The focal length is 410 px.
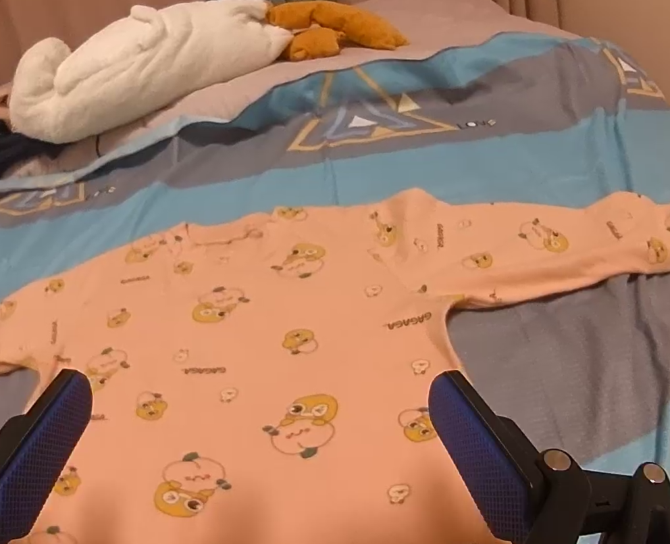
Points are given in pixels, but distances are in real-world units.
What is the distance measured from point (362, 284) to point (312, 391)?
101 millimetres

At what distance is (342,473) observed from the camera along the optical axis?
214 mm

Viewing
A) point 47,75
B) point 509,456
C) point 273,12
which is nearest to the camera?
point 509,456

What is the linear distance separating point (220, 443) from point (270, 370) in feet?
0.21

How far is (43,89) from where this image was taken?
1.716ft

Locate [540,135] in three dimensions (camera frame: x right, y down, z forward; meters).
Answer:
(0.287, -0.178, 0.482)

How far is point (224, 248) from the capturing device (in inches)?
15.37

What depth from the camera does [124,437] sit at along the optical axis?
239mm

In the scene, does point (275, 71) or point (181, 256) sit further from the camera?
point (275, 71)

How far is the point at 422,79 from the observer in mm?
576

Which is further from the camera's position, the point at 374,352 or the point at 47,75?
the point at 47,75

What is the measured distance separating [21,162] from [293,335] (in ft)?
2.40

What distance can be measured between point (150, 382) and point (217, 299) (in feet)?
0.31

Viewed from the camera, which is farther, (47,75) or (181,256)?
(47,75)

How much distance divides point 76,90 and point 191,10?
0.26 metres

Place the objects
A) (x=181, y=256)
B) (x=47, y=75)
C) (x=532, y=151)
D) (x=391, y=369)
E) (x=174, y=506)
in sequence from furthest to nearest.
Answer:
(x=47, y=75), (x=532, y=151), (x=181, y=256), (x=391, y=369), (x=174, y=506)

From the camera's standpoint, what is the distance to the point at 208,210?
0.46 m

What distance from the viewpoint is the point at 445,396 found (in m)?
0.11

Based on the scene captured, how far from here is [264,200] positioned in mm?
456

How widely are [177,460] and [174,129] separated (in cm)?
51.9

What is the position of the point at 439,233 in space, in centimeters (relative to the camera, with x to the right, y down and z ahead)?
(9.6, -3.4, 36.1)

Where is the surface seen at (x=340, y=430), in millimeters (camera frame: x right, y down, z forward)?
(6, 97, 236)

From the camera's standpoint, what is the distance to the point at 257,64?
68.5cm
